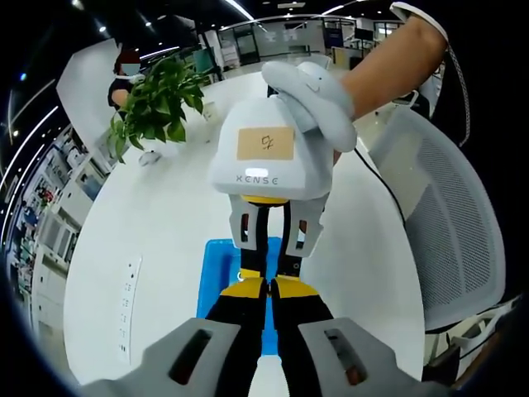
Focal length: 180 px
[request] Using the blue container at (221, 266) as the origin, is the tan sticker up or down along the image's vertical axis?
[reply] up
[request] When the tan sticker is moved over to the blue container at (221, 266), does it end up farther from the camera or closer to it?
[reply] farther
